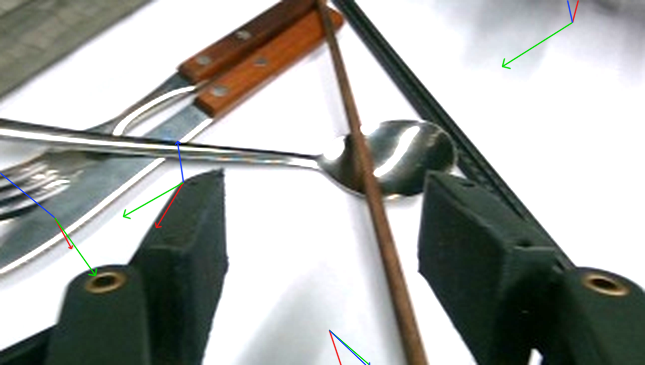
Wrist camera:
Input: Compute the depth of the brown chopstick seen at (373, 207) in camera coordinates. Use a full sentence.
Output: The brown chopstick seen at (373, 207) lies at roughly 162 millimeters from the camera.
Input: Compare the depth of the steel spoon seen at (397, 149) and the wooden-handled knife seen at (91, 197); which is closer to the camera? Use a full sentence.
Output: The steel spoon seen at (397, 149) and the wooden-handled knife seen at (91, 197) differ in depth, and the closer of them is the wooden-handled knife.
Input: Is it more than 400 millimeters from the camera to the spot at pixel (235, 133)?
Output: No
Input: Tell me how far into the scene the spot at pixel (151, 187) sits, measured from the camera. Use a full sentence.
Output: The spot at pixel (151, 187) is at a depth of 155 millimeters.
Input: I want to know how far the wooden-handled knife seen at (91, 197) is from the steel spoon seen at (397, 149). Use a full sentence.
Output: Going straight from the wooden-handled knife seen at (91, 197) to the steel spoon seen at (397, 149) covers 114 millimeters.
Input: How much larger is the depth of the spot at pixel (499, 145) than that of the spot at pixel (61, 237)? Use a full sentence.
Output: Along the optical axis, the spot at pixel (499, 145) is offset behind the spot at pixel (61, 237) by 67 millimeters.
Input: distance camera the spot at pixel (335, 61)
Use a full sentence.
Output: The distance from the camera to the spot at pixel (335, 61) is 210 millimeters.
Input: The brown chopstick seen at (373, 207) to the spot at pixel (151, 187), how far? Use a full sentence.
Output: The direct distance between the brown chopstick seen at (373, 207) and the spot at pixel (151, 187) works out to 82 millimeters.
